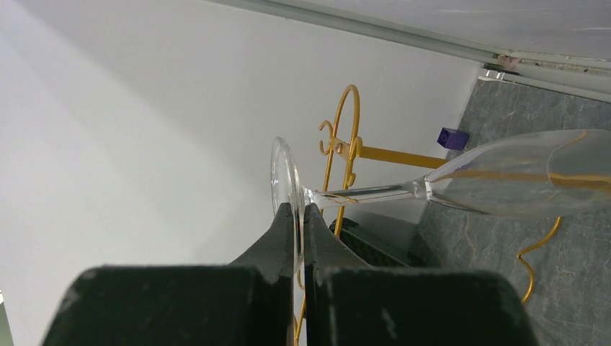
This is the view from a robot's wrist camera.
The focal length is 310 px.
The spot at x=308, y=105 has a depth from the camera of 610 millimetres.
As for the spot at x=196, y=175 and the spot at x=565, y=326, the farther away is the spot at x=196, y=175.
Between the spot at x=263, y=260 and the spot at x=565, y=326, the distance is 479 millimetres.
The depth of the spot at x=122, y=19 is 514 millimetres.
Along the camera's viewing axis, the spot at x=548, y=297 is 405 millimetres out.
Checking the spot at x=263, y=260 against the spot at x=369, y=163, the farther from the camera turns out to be the spot at x=369, y=163.
